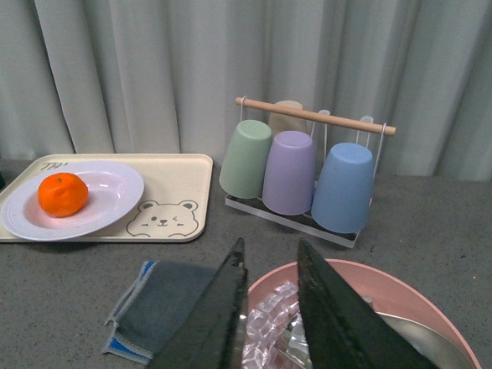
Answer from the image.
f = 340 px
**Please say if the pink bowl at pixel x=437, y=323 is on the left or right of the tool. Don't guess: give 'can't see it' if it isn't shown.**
Right

